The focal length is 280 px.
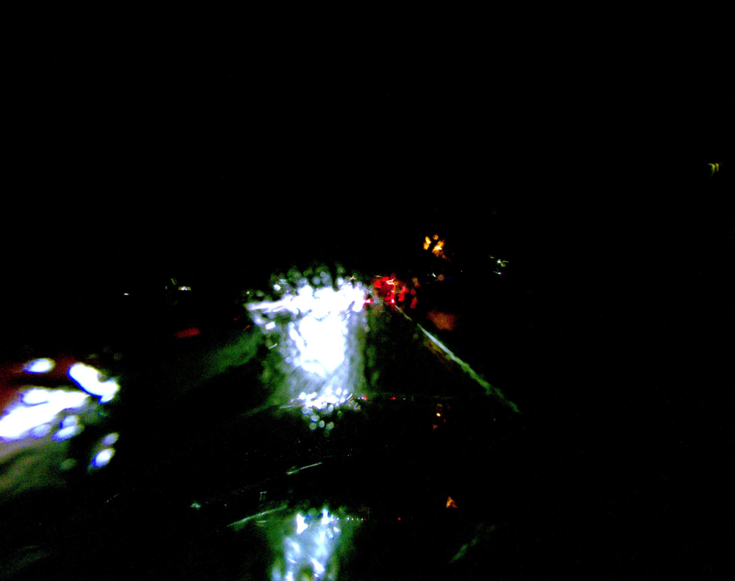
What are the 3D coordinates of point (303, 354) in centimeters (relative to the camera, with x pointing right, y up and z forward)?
(-166, -157, 665)

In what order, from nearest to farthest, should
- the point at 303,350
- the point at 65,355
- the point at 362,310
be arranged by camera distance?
1. the point at 65,355
2. the point at 303,350
3. the point at 362,310

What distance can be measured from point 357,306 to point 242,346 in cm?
931

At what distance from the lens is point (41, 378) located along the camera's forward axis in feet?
7.39

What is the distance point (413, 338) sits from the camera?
8408mm

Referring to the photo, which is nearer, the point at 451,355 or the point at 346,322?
the point at 451,355

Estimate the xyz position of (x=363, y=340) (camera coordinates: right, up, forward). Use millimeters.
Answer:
(-262, -1527, 8348)

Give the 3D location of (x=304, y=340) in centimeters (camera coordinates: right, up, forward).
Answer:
(-210, -157, 844)

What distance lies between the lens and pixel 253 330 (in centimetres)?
510

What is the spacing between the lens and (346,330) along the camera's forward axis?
34.0ft

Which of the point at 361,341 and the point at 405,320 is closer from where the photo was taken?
the point at 361,341

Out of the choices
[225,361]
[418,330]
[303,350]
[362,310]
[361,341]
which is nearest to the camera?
[225,361]

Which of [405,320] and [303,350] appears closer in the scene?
[303,350]

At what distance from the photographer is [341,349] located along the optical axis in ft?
24.0

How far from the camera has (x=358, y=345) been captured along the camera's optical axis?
761cm

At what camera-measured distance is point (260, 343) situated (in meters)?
5.21

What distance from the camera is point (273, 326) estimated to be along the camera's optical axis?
19.3ft

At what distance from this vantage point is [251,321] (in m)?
5.07

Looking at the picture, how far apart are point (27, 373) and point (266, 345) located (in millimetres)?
3339

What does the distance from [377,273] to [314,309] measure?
599 centimetres

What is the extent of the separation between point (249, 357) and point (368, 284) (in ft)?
31.0

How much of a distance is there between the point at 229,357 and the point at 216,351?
387mm

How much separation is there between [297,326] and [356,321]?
2.99 metres
